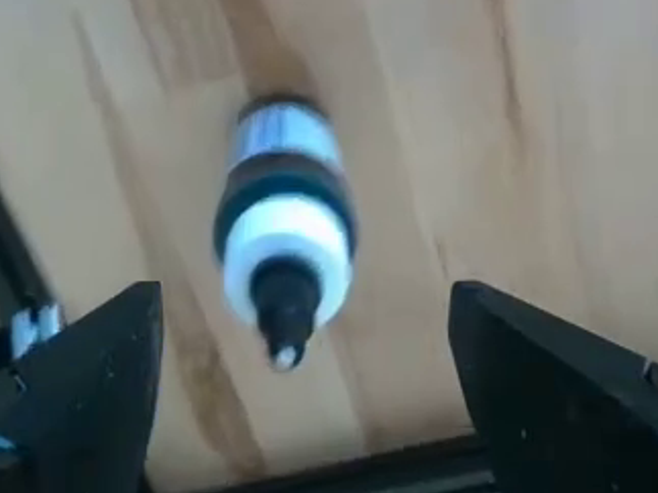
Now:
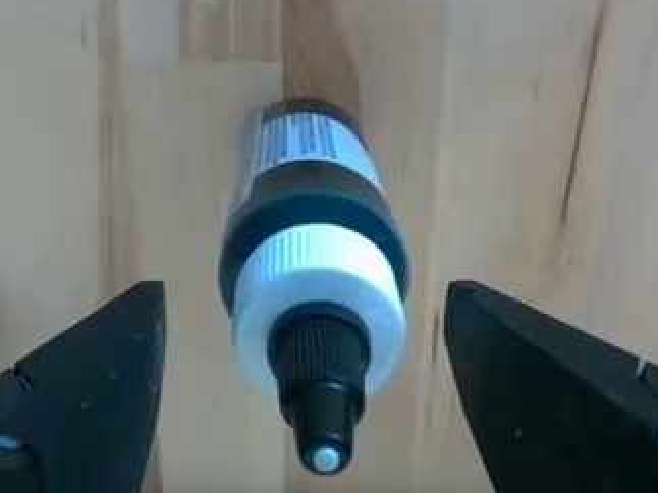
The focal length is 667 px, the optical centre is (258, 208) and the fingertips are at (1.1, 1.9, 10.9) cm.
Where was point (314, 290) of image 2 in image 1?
[274, 247]
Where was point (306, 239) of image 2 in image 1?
[264, 212]
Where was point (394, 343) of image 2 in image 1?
[343, 274]
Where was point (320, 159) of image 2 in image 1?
[270, 150]
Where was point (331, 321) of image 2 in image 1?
[288, 267]
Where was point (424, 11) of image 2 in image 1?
out of view
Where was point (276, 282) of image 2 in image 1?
[246, 247]
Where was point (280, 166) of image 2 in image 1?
[243, 161]
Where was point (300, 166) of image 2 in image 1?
[257, 158]
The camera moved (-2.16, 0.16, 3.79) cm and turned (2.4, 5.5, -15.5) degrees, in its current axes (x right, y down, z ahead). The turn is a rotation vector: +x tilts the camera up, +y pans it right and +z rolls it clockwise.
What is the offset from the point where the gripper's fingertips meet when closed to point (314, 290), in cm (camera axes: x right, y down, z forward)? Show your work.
Same point in image 1: (274, 247)
Lens distortion: small
Corrected for the turn = (274, 247) rotated by (-2.4, -5.5, 15.5) degrees = (196, 269)
Disparity in x = 196 - 314 = -118 px
Pixels from centre = 196 - 258 = -62 px
Depth = (focal length * move right - pixels from centre * move ahead) / disparity = (667 * (-2.16) - (-62) * 3.79) / (-118) = (-1440.72 - (-234.98)) / (-118) = -1205.74 / (-118) = 10.2 cm
Right of the camera = (x - centre x) * depth / focal length = (314 - 258) * 10.2 / 667 = 0.9 cm
Down from the camera = (y - centre y) * depth / focal length = (290 - 208) * 10.2 / 667 = 1.3 cm
From the fingertips = (right, down, depth) - fingertips = (0.9, 1.3, 10.2) - (1.1, 1.9, 10.9) = (-0.2, -0.6, -0.7) cm
Is that point where the fingertips would close? yes
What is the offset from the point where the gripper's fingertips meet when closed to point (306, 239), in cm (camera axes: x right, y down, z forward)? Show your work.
Same point in image 1: (264, 212)
Lens distortion: small
Corrected for the turn = (264, 212) rotated by (-2.4, -5.5, 15.5) degrees = (195, 233)
Disparity in x = 195 - 306 = -111 px
Pixels from centre = 195 - 258 = -63 px
Depth = (focal length * move right - pixels from centre * move ahead) / disparity = (667 * (-2.16) - (-63) * 3.79) / (-111) = (-1440.72 - (-238.77)) / (-111) = -1201.95 / (-111) = 10.8 cm
Right of the camera = (x - centre x) * depth / focal length = (306 - 258) * 10.8 / 667 = 0.8 cm
Down from the camera = (y - centre y) * depth / focal length = (239 - 208) * 10.8 / 667 = 0.5 cm
From the fingertips = (right, down, depth) - fingertips = (0.8, 0.5, 10.8) - (1.1, 1.9, 10.9) = (-0.3, -1.4, -0.1) cm
Is that point where the fingertips would close? maybe
